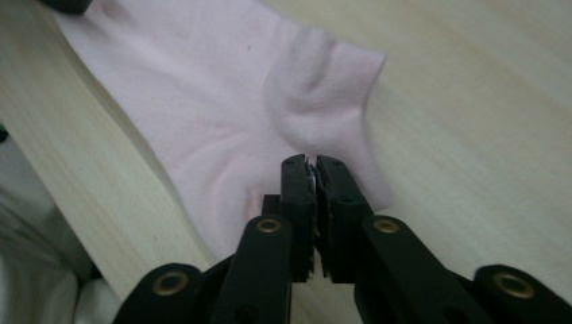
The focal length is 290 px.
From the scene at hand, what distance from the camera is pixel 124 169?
0.129 meters

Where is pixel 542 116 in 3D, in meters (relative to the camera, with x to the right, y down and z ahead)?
(0.108, -0.019, 0.123)

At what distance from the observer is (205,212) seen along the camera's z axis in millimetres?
103

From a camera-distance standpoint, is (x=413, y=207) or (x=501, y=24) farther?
(x=501, y=24)

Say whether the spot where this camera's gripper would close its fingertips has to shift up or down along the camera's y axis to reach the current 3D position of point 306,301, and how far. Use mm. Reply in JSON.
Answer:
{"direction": "down", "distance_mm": 46}

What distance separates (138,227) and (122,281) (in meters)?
0.021

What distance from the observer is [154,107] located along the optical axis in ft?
0.402

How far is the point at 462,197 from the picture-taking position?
11.5cm

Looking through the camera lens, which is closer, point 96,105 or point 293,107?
point 293,107

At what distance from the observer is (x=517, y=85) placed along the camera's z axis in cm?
12.7

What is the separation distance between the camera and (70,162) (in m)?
0.132

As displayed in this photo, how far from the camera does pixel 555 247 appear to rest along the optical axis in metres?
0.109

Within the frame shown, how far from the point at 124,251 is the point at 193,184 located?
42mm

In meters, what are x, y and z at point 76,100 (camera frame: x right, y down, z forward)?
(-0.101, -0.029, 0.140)

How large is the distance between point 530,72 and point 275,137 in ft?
0.385

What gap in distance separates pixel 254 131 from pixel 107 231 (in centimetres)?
7.5

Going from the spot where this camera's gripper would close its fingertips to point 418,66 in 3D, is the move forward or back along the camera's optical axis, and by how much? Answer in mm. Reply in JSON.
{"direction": "forward", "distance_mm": 20}

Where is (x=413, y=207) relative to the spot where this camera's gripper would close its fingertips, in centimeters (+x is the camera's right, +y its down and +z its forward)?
(4.2, 1.1, 0.3)

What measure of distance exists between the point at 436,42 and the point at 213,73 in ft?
0.337

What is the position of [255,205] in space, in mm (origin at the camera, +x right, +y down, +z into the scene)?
(-10, 15, 99)

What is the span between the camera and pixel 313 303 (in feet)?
0.357

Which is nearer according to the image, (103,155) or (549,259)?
(549,259)

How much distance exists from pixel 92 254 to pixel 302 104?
0.343 feet

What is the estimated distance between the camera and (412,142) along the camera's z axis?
0.123 meters

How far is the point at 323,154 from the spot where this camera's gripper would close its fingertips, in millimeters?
14
